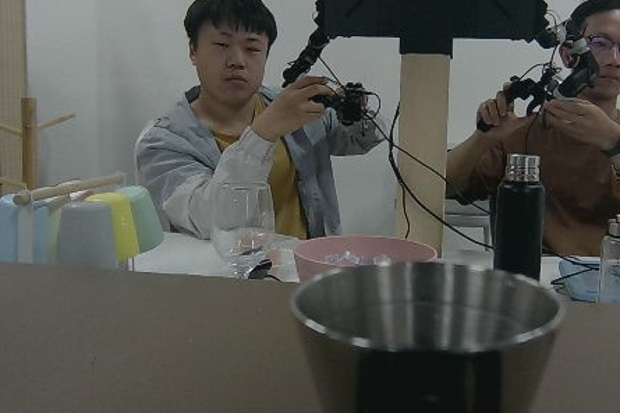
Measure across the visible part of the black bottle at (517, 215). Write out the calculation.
Physical span ≈ 6.7 cm
Endpoints: (496, 215), (542, 217)
Apparent span = √((542 − 496)² + (217 − 215)²) = 46 px
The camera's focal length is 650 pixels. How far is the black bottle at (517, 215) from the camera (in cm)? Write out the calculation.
Depth = focal length × physical span / apparent span = 650 × 6.7 / 46 = 94.7 cm
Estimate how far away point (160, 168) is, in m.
1.466
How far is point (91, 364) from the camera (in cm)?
46.5
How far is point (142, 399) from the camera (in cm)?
41.3
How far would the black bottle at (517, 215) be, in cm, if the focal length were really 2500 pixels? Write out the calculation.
Depth = focal length × physical span / apparent span = 2500 × 6.7 / 46 = 364.1 cm
